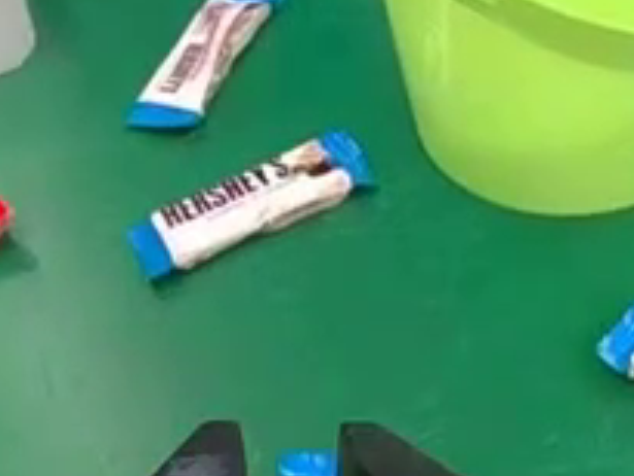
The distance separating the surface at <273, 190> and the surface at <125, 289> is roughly 7 centimetres.
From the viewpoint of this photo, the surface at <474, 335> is 33 centimetres away.
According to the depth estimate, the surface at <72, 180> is 41 centimetres from the camera.
